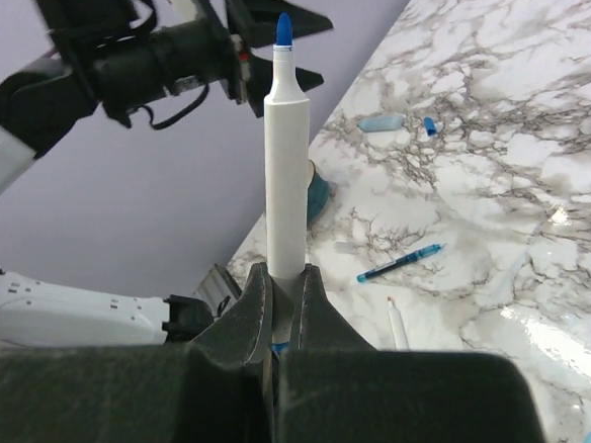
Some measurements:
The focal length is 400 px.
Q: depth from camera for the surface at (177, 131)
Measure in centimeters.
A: 73 centimeters.
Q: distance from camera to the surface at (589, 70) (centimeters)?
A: 42 centimeters.
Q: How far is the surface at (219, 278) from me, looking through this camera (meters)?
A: 0.80 meters.
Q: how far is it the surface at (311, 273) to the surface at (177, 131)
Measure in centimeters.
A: 67 centimeters.
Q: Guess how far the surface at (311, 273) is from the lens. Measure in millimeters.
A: 131 millimeters.
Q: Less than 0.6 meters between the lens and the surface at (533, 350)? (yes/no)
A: Yes.
